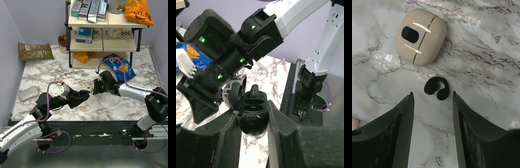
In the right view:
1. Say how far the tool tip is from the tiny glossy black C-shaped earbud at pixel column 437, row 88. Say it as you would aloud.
five centimetres
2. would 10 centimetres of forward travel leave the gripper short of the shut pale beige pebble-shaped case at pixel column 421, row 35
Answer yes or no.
no
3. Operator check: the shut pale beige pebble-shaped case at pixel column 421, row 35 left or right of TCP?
left
